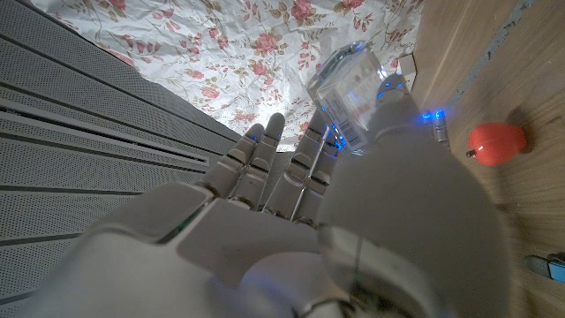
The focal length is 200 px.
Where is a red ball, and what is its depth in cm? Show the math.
Position in the image: (496, 142)
Opposite edges: (497, 123), (497, 164)
Apparent span = 164 − 123 = 41 px
Real span ≈ 5.6 cm
Distance = focal length × real span / apparent span = 200 × 5.6 / 41 = 27.3 cm
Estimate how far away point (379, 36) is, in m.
0.565
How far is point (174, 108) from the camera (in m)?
1.599
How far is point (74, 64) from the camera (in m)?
1.077
